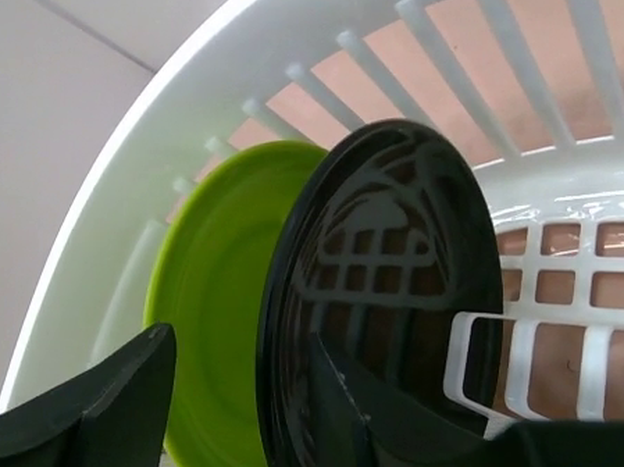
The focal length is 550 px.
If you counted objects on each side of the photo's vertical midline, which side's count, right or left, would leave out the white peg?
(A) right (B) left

B

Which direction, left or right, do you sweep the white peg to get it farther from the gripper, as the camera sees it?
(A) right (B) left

A

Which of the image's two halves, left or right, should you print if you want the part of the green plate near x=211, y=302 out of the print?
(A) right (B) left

A

